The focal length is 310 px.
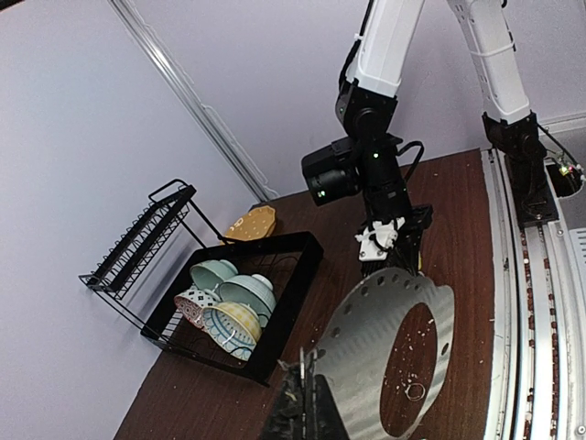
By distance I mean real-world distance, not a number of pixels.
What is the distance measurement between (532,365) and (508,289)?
11.4cm

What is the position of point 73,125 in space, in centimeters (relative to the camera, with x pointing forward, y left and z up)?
(56.5, 54.3, 24.5)

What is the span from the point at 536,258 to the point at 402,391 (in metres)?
0.261

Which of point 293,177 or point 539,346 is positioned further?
point 293,177

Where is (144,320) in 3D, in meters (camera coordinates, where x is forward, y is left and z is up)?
(0.666, 0.387, -0.225)

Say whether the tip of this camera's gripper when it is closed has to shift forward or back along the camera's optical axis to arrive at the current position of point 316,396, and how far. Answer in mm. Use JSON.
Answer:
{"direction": "back", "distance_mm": 17}

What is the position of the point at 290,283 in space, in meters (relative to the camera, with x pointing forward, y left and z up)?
(0.500, 0.019, -0.090)

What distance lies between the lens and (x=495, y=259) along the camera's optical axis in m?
0.388

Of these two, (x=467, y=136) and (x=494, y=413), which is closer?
(x=494, y=413)

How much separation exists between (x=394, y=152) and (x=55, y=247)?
2.221 ft

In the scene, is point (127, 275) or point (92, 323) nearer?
point (127, 275)

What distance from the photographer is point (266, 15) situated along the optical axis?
0.590 metres

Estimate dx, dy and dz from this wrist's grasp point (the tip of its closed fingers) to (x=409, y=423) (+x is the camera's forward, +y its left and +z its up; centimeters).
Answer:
(20.2, -12.4, -17.4)

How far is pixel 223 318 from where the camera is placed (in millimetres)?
499

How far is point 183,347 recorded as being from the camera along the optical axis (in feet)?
2.019

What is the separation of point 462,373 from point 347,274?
0.907 feet

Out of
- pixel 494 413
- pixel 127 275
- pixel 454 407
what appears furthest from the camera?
pixel 127 275

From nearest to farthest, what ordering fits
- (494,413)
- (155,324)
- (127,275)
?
1. (494,413)
2. (127,275)
3. (155,324)

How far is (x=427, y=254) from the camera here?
1.552 feet

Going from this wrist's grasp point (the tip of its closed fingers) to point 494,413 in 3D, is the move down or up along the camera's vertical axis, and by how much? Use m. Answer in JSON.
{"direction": "down", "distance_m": 0.148}

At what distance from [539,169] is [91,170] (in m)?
0.899

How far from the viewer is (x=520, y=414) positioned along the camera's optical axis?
0.750ft

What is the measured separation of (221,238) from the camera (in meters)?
0.698

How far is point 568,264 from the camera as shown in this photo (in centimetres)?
30.5

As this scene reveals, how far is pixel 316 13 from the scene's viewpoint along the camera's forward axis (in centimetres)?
55.4

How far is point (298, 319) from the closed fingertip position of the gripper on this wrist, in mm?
441

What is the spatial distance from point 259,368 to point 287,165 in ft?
2.077
